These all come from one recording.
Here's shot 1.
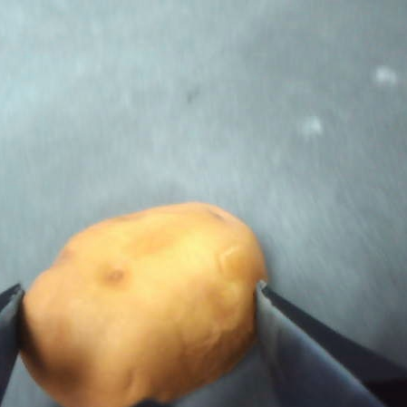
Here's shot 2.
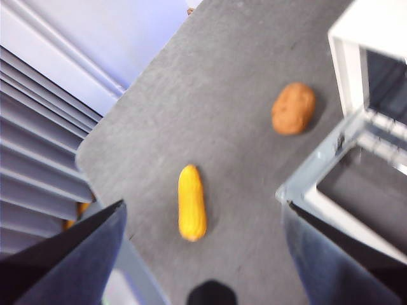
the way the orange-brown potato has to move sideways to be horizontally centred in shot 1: right.
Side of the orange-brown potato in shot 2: right.
